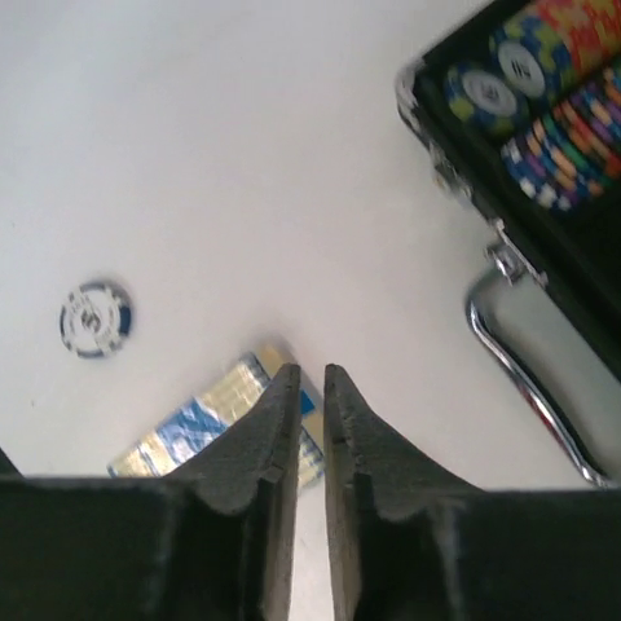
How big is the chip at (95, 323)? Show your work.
Physical span ≈ 4.2 cm
Opposite edges: (95, 281), (95, 357)
Span in pixels = 357 − 281 = 76 px
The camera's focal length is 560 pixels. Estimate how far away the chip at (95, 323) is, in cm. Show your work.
Depth = focal length × physical span / span in pixels = 560 × 4.2 / 76 = 30.9 cm
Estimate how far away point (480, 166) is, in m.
0.23
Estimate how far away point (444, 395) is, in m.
0.26
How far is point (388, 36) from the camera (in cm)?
29.1
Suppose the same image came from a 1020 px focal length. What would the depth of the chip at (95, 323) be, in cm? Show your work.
Depth = focal length × physical span / span in pixels = 1020 × 4.2 / 76 = 56.4 cm
